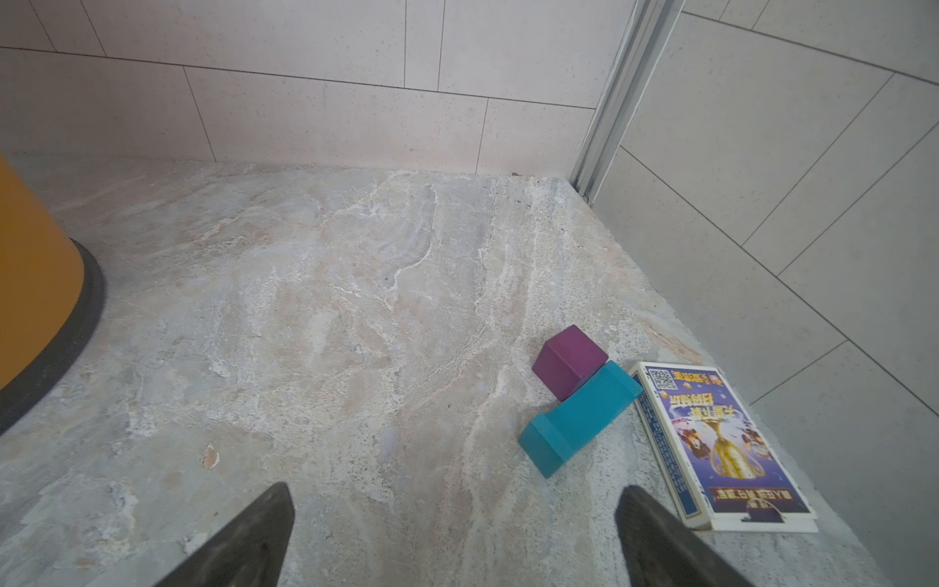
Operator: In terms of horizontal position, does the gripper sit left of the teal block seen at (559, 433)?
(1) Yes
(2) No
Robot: 1
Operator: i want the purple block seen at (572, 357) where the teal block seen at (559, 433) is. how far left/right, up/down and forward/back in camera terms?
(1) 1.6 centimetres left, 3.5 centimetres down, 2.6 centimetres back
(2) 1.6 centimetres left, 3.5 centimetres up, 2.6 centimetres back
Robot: 1
